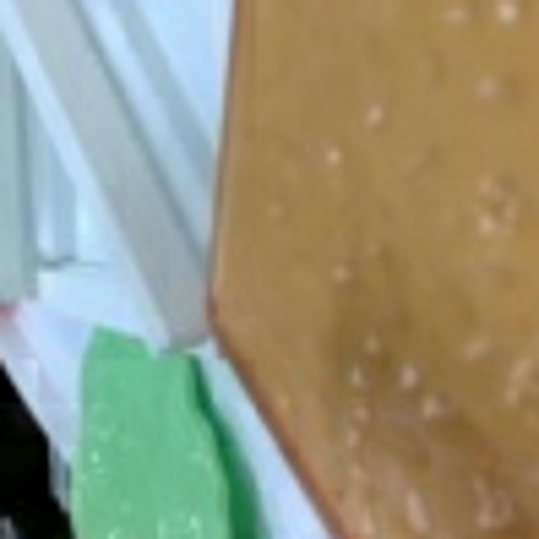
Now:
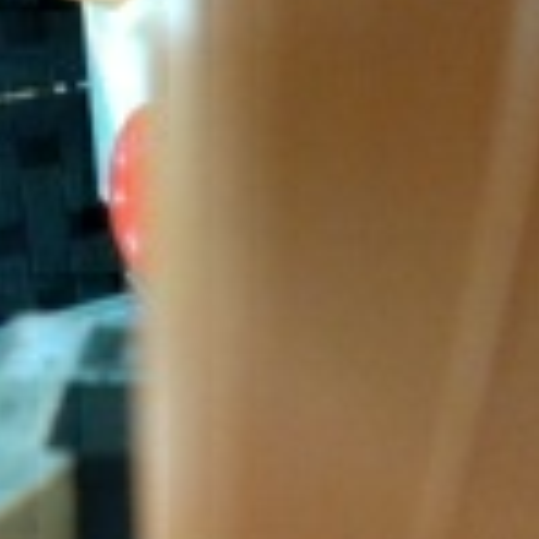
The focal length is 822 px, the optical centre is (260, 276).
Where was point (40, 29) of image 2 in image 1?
out of view
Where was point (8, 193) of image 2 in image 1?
out of view
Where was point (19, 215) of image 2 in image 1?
out of view
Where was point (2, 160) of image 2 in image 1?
out of view
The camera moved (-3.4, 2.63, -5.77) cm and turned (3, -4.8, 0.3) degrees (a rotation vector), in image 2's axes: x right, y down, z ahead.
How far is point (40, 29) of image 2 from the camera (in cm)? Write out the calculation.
In image 1: out of view, so can't triangulate
Estimated depth ~ 65.7 cm
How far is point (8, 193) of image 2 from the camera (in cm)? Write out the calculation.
In image 1: out of view, so can't triangulate
Estimated depth ~ 70.6 cm
